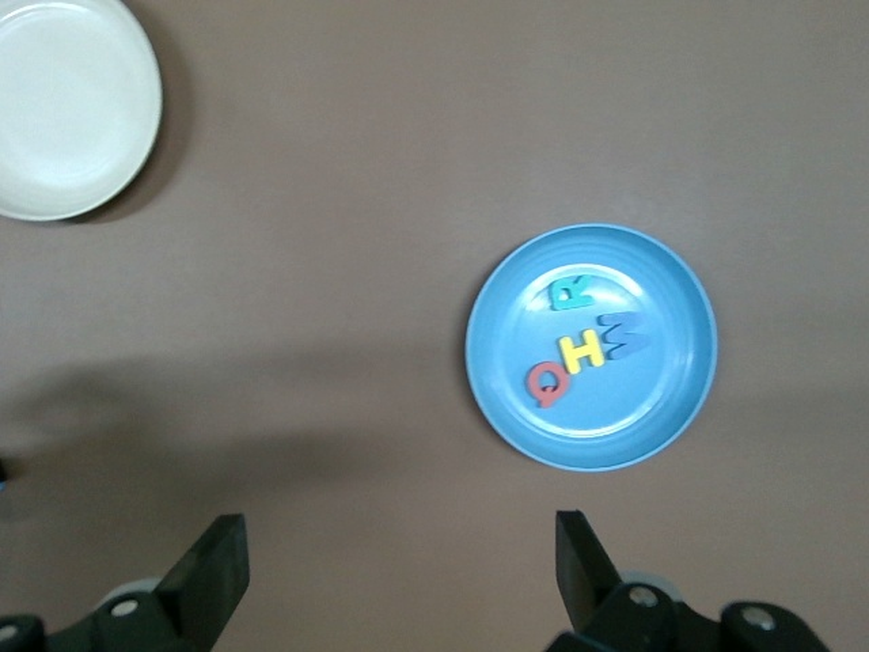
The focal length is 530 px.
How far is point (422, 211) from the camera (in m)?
0.440
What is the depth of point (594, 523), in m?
0.448
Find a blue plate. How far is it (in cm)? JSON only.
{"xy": [592, 342], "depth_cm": 43.0}
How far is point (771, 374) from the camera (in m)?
0.438
